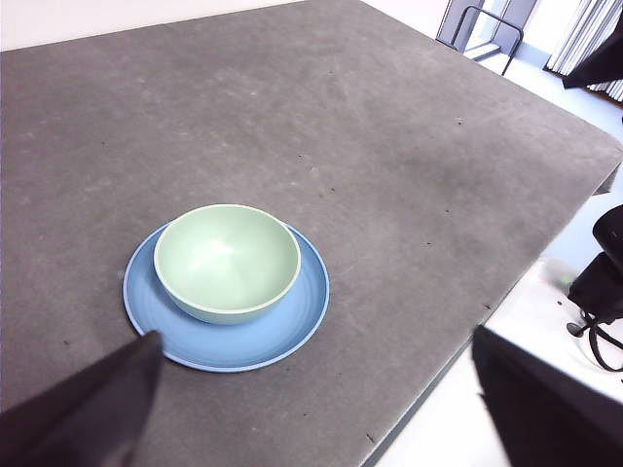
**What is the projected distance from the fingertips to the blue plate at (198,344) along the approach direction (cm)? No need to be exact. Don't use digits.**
Twenty-five centimetres

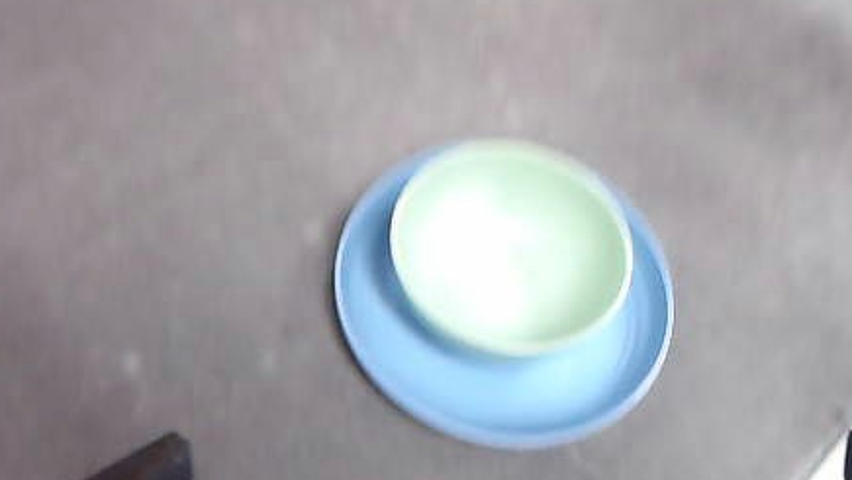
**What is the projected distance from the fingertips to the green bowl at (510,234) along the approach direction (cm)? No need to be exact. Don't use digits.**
Forty-two centimetres

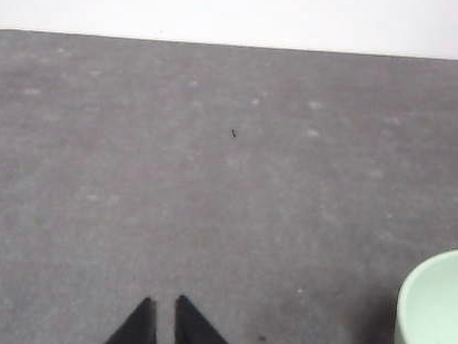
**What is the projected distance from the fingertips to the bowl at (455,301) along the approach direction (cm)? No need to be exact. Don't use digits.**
Twelve centimetres

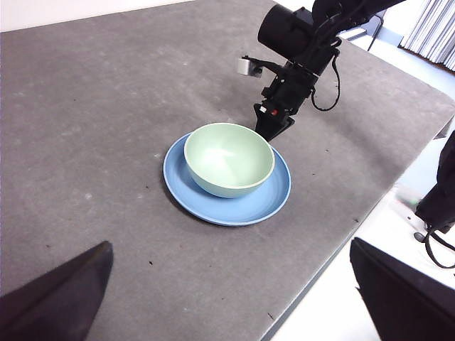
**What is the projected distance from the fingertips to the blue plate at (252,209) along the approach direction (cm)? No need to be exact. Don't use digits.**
Thirty-three centimetres

